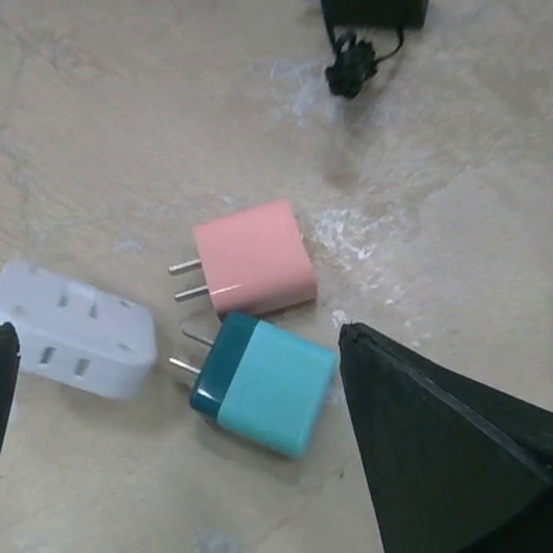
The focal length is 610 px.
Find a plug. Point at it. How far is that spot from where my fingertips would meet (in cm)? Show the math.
Where the fingertips would meet: at (179, 333), depth ≈ 14.8 cm
Plug: at (264, 376), depth ≈ 22.1 cm
Forward = object depth - fingertip depth = 22.1 - 14.8 = 7.3 cm
Right of the fingertips ≈ 3.0 cm
Down from the fingertips ≈ 2.9 cm
Distance = sqrt(forward^2 + right^2 + down^2) = sqrt(7.3^2 + 3.0^2 + 2.9^2) = 8.4 cm
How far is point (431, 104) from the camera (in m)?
0.288
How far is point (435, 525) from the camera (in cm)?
9.2
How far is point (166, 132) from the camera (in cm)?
31.4
